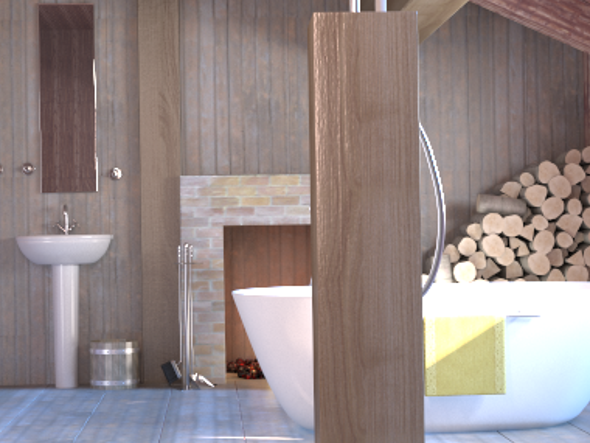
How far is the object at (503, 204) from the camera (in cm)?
852.9
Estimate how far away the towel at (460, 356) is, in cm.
612.3
